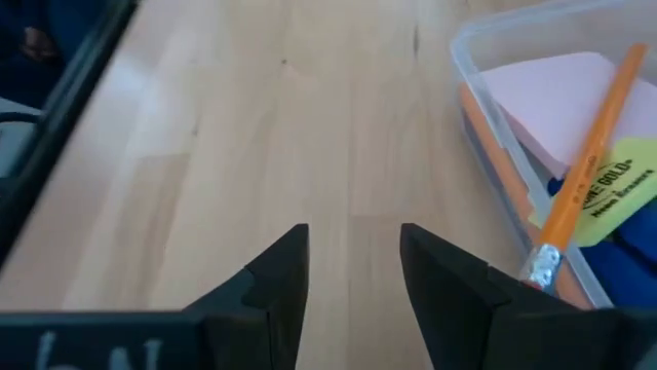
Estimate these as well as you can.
1. Is it the case that the surface at <110, 347> lies farther from the camera than the surface at <270, 79>? (yes/no)
no
2. Is it the case that the surface at <101, 88> lies farther from the camera than the surface at <402, 64>? (yes/no)
yes
3. Is it the case that the surface at <465, 269> lies farther from the camera than the surface at <152, 252>? (yes/no)
no
4. The surface at <423, 318> — depth? Round it. Write numbers in words.
nine centimetres
